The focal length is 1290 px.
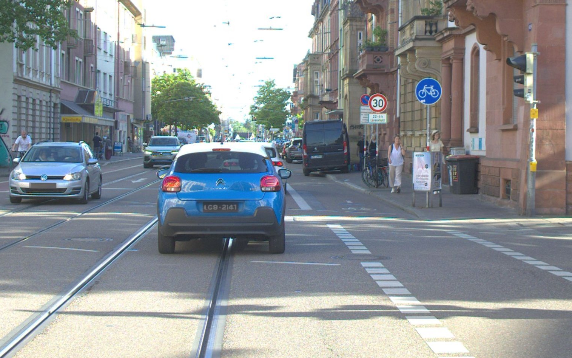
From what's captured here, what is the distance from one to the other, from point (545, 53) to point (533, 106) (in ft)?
9.86

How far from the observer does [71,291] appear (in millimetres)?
12843

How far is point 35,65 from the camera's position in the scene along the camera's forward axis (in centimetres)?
6427

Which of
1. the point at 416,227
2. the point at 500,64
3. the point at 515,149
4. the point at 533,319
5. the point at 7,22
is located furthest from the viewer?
the point at 7,22

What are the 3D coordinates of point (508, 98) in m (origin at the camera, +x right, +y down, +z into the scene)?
(5.33, -1.92, 31.20)

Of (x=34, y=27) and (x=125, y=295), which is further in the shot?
(x=34, y=27)

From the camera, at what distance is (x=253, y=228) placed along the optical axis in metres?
16.3

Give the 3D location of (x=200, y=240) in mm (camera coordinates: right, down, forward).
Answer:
(-1126, 801, 17044)

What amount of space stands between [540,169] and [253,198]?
37.4 feet

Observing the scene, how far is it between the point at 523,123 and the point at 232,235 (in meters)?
15.5

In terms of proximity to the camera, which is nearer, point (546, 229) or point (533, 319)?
point (533, 319)

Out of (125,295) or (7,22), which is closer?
(125,295)

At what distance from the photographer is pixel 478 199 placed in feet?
105

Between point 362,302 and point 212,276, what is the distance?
295 cm

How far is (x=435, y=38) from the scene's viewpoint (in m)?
41.7

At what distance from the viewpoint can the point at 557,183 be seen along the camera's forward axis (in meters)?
26.4

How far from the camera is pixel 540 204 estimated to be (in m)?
26.2

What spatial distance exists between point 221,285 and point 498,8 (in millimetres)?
16044

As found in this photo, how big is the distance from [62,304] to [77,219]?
1223 cm

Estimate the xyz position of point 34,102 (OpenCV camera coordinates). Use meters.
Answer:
(-12.58, -3.78, 64.45)

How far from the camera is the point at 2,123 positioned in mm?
62023

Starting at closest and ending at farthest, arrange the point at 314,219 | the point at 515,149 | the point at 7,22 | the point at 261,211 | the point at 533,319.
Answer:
the point at 533,319
the point at 261,211
the point at 314,219
the point at 515,149
the point at 7,22

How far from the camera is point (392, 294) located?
500 inches
